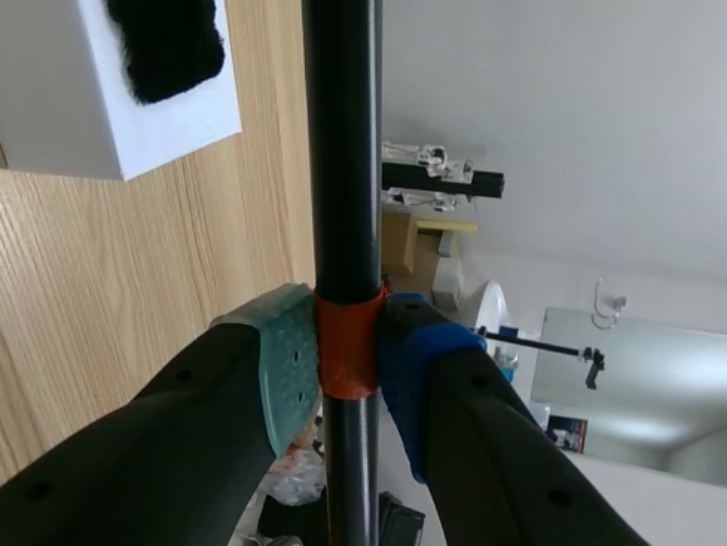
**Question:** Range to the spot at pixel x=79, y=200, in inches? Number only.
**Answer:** 14.7

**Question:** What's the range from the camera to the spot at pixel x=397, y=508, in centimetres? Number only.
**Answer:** 202.9

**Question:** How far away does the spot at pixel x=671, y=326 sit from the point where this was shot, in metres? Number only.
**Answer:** 2.256

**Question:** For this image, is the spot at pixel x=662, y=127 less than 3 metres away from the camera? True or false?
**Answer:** true

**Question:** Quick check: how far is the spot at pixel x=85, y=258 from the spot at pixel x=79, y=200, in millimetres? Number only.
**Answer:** 37

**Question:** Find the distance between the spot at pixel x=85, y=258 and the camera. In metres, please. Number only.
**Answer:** 0.382

